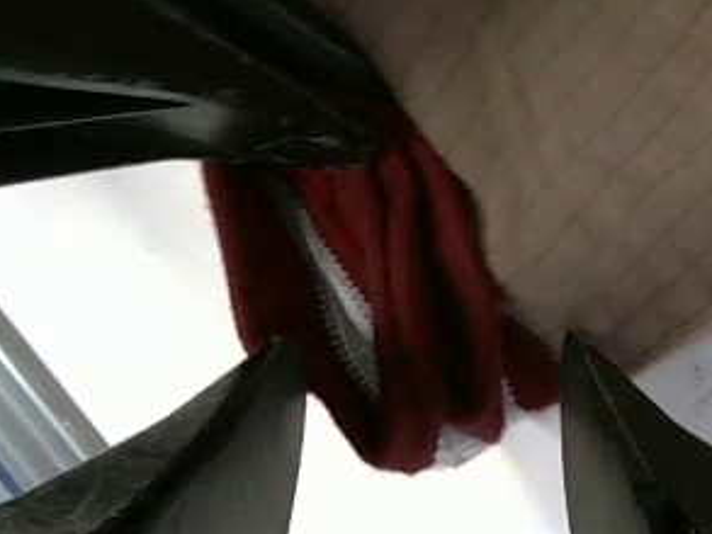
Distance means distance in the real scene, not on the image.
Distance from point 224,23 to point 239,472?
2.1 in
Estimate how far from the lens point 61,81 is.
3.8 in
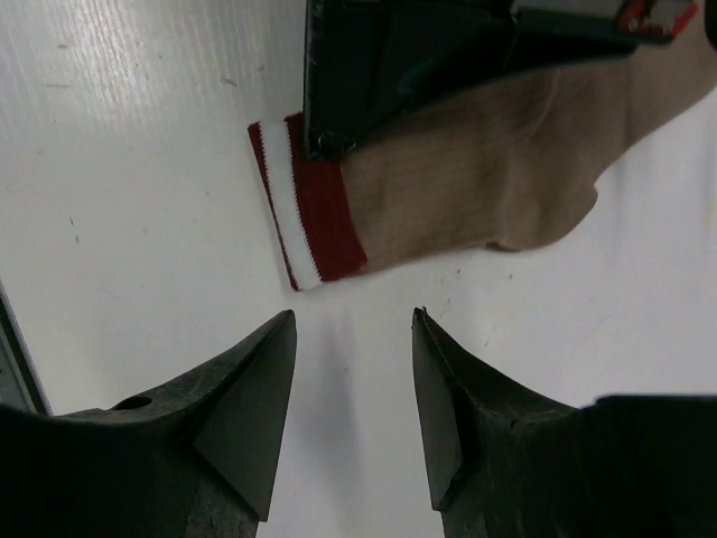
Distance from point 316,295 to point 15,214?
5.2 in
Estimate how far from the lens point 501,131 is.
8.6 in
